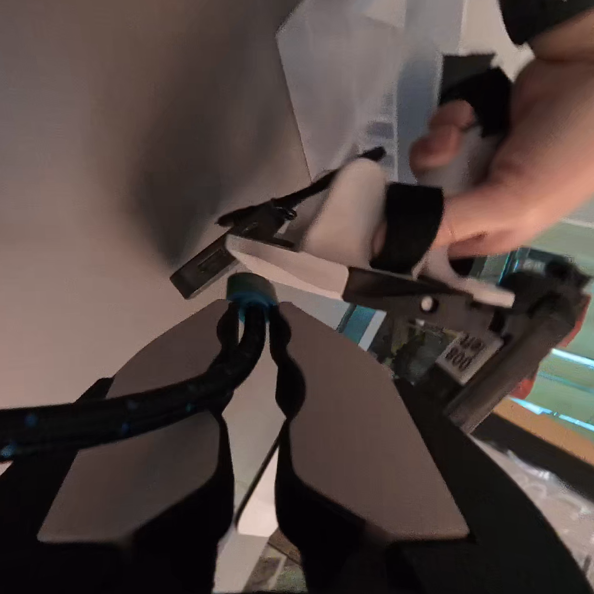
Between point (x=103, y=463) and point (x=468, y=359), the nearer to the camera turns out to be point (x=103, y=463).
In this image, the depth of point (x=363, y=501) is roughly 6.7cm.
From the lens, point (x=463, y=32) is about 40.9cm away.
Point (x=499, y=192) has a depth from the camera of 19.3cm.
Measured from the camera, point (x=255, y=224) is 20.2cm away.
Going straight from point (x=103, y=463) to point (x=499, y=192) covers 18.6cm.
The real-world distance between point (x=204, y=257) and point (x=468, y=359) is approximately 15.6cm.
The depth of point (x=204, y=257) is 19.4cm.
